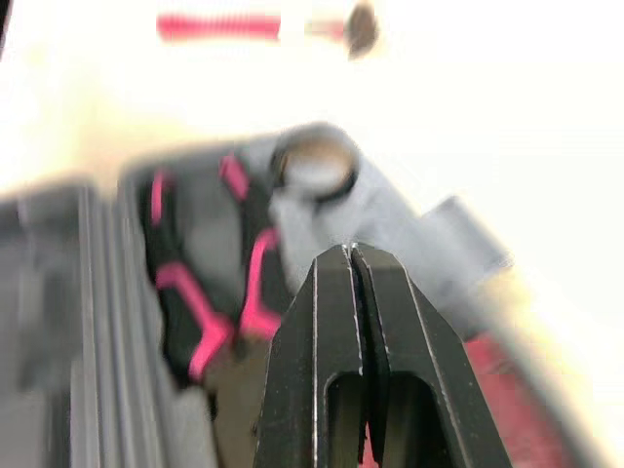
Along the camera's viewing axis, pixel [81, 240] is 160 millimeters out.
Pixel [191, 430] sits 118 millimeters from the camera.
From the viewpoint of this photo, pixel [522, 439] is 115 millimeters away.
